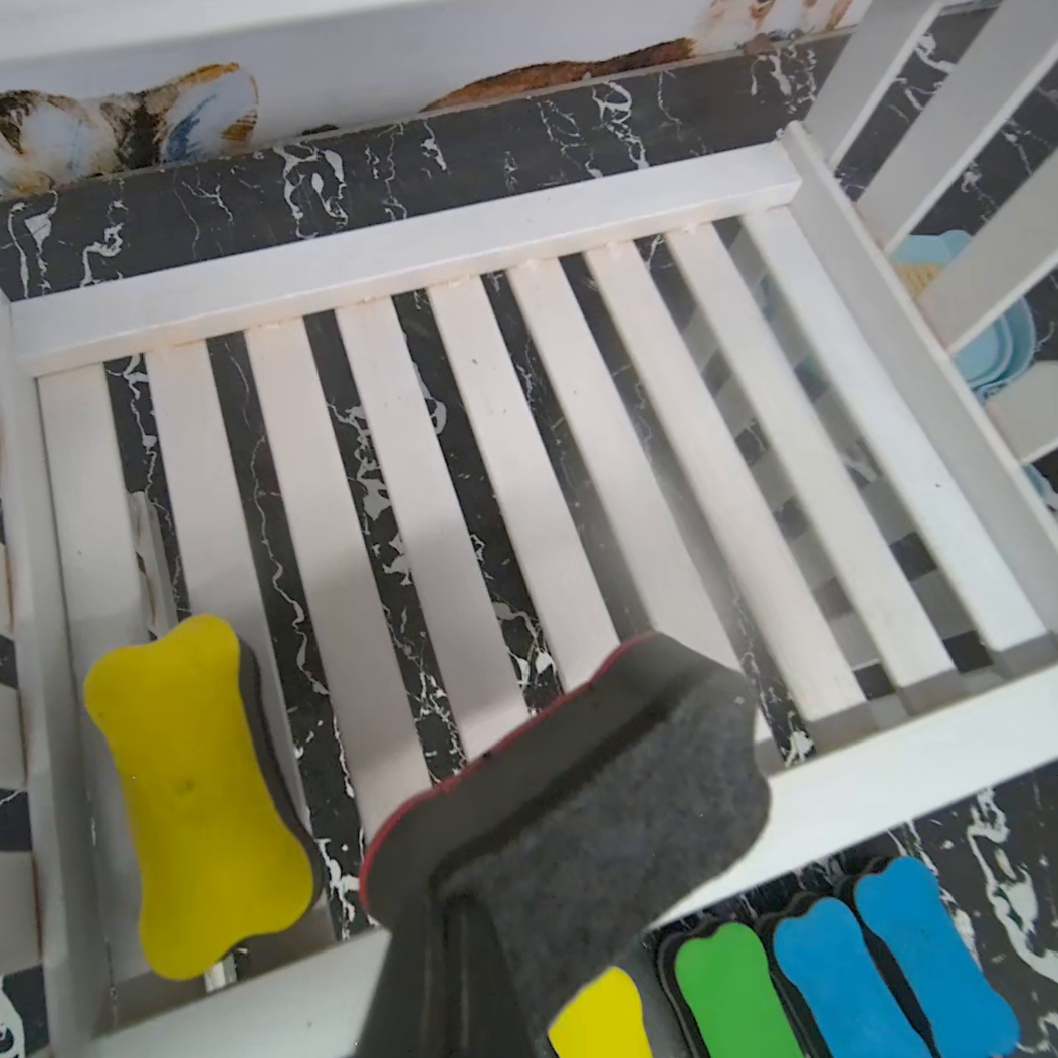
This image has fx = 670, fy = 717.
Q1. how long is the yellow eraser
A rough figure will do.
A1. The longest side of the yellow eraser is approximately 66 mm.

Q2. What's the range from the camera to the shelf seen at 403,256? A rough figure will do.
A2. The distance from the camera to the shelf is 217 mm.

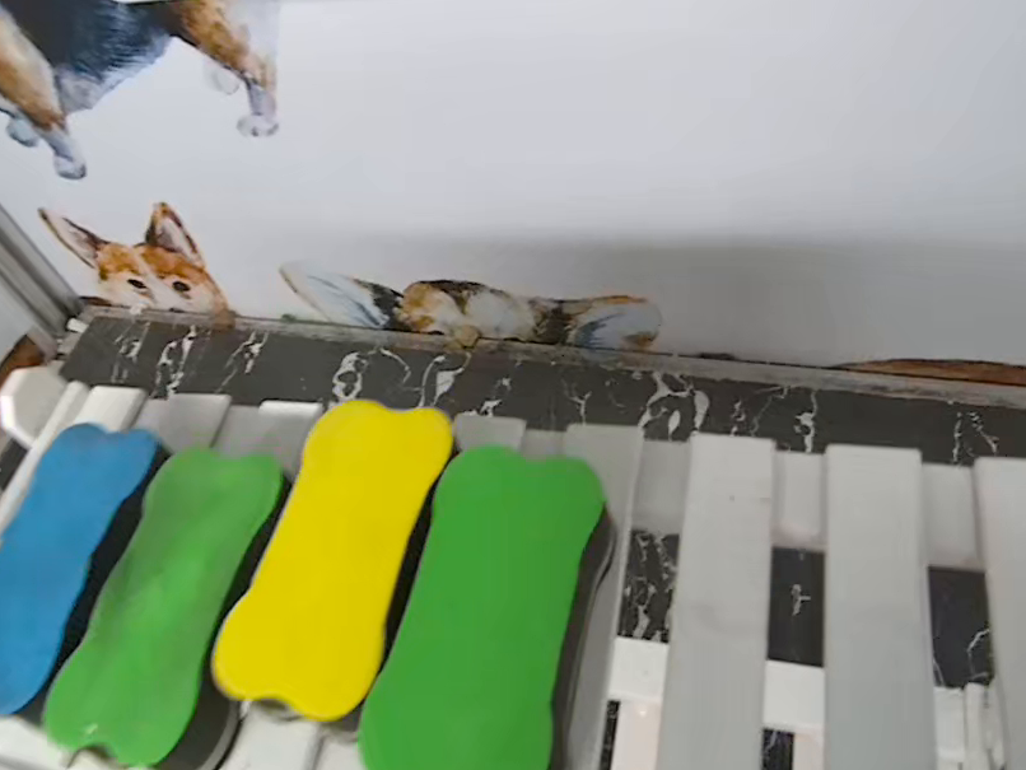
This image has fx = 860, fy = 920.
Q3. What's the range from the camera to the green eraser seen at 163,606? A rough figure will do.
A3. The distance from the camera to the green eraser seen at 163,606 is 197 mm.

